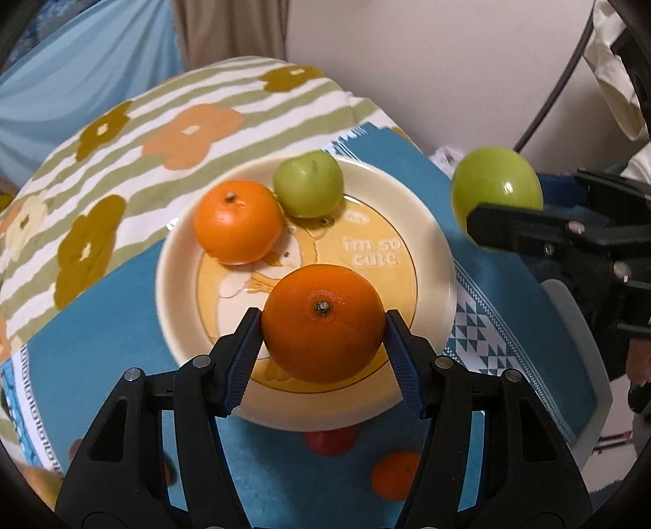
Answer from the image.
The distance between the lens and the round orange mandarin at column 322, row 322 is 94 mm.
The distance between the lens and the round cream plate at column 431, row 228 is 171 mm.
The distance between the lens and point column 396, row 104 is 737 mm.
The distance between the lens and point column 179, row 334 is 126 mm.
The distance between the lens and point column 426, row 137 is 725 mm.
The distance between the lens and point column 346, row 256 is 187 mm.
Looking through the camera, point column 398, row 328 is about 97 mm away.
